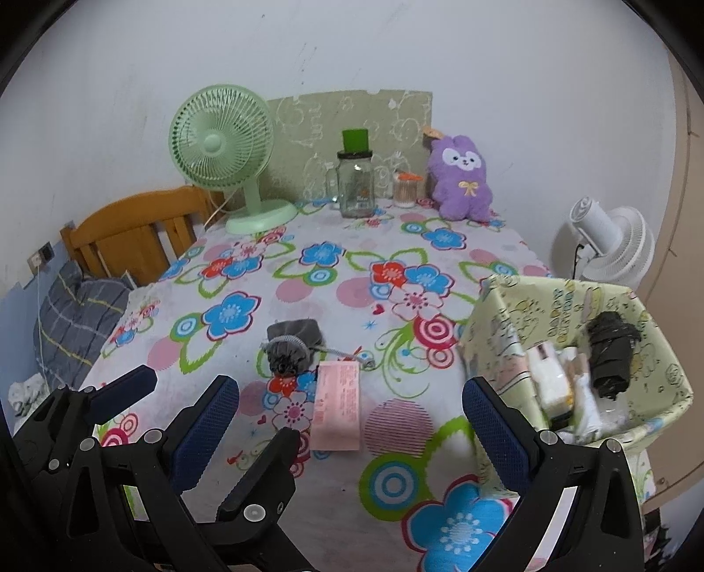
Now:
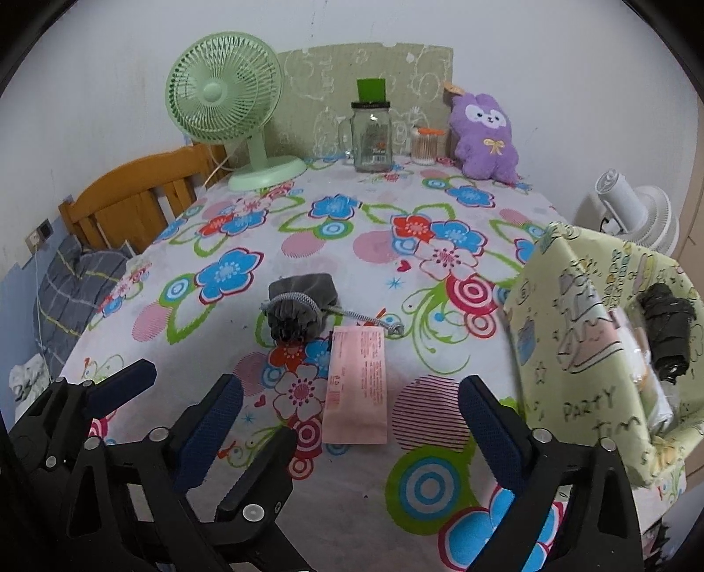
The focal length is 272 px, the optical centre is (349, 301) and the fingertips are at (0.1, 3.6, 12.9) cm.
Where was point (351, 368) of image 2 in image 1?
[332, 393]
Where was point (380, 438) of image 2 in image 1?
[354, 446]
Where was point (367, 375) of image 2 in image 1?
[344, 399]
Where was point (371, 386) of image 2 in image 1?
[347, 408]
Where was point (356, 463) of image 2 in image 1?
[336, 465]
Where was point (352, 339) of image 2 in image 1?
[333, 371]
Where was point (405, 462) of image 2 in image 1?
[374, 465]
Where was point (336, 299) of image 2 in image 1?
[321, 340]
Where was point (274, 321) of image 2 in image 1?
[272, 358]
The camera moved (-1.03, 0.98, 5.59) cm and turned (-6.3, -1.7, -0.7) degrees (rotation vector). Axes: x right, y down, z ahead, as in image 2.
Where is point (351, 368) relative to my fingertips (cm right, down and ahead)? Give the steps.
Match in image 1: (332, 393)
Lens distortion: too large to triangulate
Depth by eye ≈ 18.1 cm
Right of the camera = (x - centre x) * depth / focal length = (351 - 349) * 18.1 / 272 = 0.1 cm
Down from the camera = (y - centre y) * depth / focal length = (368 - 301) * 18.1 / 272 = 4.5 cm
From the fingertips = (right, down, depth) - fingertips = (0.1, 4.5, 18.1) - (0.1, 3.6, 12.9) = (0.0, 0.9, 5.2) cm
Between the fingers? no
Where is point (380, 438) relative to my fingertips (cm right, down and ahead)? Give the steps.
Match in image 1: (354, 446)
Lens distortion: too large to triangulate
Depth by eye ≈ 14.8 cm
Right of the camera ≈ 1.9 cm
Down from the camera ≈ 8.2 cm
From the fingertips = (right, down, depth) - fingertips = (1.9, 8.2, 14.8) - (0.1, 3.6, 12.9) = (1.8, 4.6, 1.9) cm
Between the fingers? no
